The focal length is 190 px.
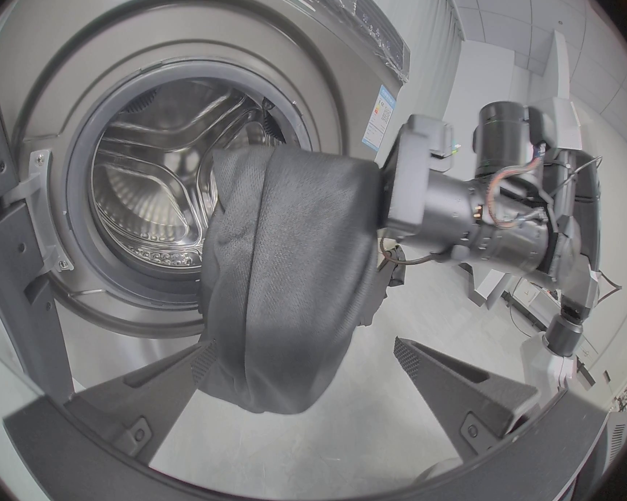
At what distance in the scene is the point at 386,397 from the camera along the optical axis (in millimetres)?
513

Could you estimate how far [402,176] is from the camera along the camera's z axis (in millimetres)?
82

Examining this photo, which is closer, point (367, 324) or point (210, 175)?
point (210, 175)

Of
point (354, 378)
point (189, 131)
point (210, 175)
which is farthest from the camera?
point (354, 378)

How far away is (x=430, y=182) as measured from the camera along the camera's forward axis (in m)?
0.104

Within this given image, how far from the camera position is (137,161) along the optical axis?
0.289 metres

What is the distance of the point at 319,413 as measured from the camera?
424mm

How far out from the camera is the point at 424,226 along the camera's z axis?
0.357 feet

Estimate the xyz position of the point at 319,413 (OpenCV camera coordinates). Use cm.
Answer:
(2.4, 45.1, 42.3)

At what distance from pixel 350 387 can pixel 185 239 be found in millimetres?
672

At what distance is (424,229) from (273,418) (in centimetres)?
54.3

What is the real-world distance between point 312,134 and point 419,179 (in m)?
0.213

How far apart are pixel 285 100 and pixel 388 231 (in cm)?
20.3

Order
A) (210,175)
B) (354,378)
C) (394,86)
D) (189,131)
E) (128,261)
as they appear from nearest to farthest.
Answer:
1. (128,261)
2. (394,86)
3. (189,131)
4. (210,175)
5. (354,378)

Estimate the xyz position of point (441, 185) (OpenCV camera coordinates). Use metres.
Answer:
(0.081, -0.040, 0.103)

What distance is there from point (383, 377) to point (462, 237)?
68.4 centimetres

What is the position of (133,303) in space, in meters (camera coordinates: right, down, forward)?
(-0.242, 0.074, 0.186)

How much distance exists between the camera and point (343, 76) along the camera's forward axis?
20.3 cm

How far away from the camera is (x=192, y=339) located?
0.958 feet

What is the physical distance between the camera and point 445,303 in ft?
3.976

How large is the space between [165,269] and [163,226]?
215mm

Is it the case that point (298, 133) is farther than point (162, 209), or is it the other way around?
point (162, 209)

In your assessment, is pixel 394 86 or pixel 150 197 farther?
pixel 150 197
